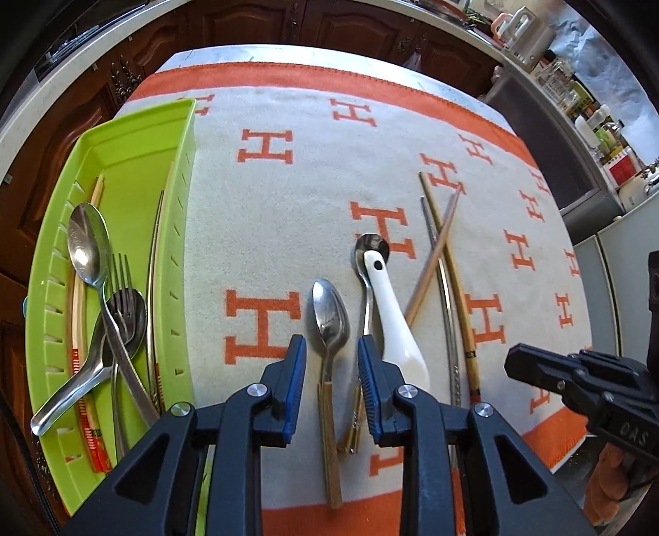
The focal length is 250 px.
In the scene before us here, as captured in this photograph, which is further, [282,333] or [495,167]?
[495,167]

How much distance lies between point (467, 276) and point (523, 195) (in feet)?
0.69

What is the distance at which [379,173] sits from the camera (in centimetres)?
20.4

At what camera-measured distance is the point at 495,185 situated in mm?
247

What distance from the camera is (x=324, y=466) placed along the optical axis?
12.5 centimetres

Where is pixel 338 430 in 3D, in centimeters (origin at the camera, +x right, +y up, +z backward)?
(0.6, -9.2, -13.5)

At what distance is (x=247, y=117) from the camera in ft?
0.65

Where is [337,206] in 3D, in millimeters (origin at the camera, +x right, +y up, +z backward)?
(7, 54, -183)

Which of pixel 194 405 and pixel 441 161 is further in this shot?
pixel 441 161

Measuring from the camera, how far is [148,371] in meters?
0.12

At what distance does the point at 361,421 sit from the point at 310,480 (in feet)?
0.17

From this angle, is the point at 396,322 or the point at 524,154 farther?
the point at 524,154

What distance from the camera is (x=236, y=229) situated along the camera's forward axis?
0.529 ft

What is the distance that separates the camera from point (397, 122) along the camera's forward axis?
23.9cm

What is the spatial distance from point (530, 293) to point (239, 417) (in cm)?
28.1

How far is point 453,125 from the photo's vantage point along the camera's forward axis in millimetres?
272

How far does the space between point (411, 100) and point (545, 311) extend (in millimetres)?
316

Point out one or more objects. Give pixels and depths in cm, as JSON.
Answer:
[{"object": "cream cloth", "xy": [288, 185], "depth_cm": 18.1}, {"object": "white ceramic spoon", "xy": [395, 326], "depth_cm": 14.6}, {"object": "wood-handled steel spoon", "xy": [330, 313], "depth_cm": 15.1}, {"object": "fork", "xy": [124, 288], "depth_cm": 12.9}, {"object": "green utensil tray", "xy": [135, 136], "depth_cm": 14.1}, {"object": "small steel spoon", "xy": [370, 243], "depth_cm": 17.1}]
